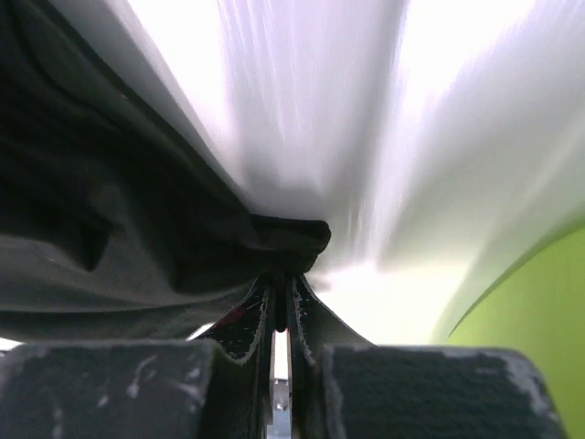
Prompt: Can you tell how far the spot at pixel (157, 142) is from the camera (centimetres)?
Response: 9 cm

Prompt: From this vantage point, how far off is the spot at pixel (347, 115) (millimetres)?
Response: 82 mm

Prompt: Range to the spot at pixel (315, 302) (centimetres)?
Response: 10 cm

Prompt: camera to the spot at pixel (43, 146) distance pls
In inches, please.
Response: 4 in

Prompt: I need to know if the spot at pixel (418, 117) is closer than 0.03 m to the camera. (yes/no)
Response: no

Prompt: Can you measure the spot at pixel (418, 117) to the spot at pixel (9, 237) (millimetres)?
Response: 112 mm

